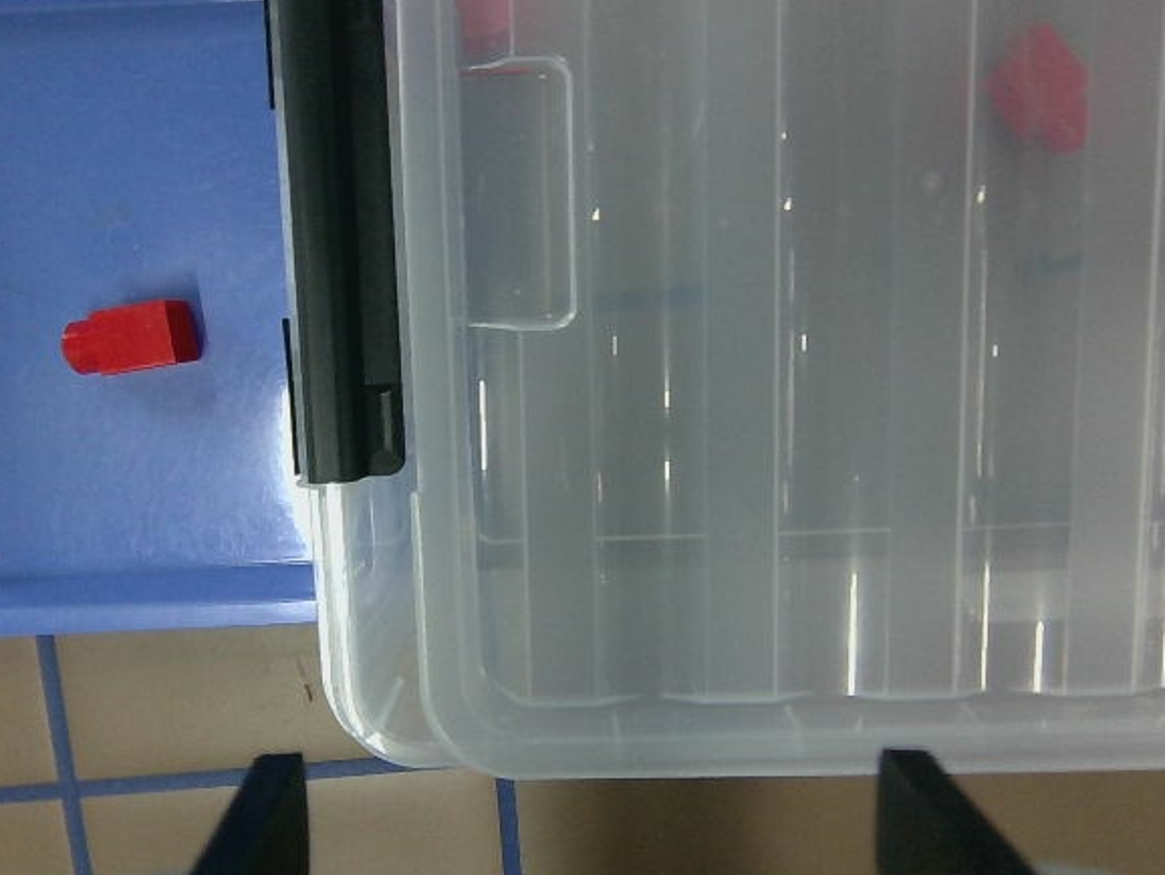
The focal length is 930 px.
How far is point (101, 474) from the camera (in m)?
0.486
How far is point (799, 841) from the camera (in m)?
0.510
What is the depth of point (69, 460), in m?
0.485
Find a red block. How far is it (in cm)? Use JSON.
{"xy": [154, 331], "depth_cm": 45.0}
